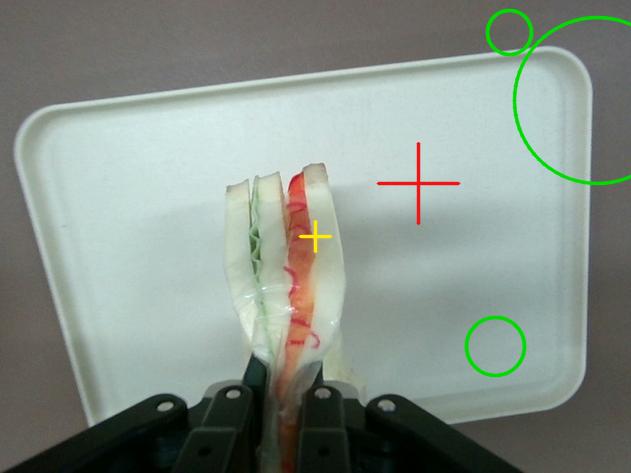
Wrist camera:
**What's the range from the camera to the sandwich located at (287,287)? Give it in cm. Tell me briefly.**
Maybe 13.4 centimetres.

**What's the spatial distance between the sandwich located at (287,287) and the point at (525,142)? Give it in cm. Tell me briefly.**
About 22.3 centimetres, straight-line.

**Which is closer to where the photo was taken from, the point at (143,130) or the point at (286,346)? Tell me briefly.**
the point at (286,346)

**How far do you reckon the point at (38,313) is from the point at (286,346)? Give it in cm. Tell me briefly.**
Close to 24.6 centimetres.

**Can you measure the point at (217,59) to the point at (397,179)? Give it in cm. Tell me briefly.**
approx 14.5 centimetres

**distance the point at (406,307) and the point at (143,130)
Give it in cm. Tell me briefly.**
approx 22.4 centimetres

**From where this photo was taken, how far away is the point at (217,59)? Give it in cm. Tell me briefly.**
The depth is 24.9 centimetres.

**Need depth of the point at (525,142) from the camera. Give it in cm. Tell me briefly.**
Close to 26.8 centimetres.

